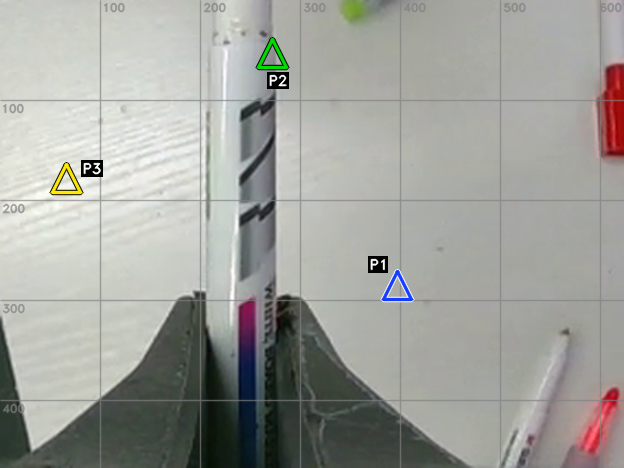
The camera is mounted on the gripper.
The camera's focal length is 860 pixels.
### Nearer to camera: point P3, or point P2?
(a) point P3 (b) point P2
(b) point P2

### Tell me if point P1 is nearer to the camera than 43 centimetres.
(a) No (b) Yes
(b) Yes

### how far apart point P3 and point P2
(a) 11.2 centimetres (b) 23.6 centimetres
(b) 23.6 centimetres

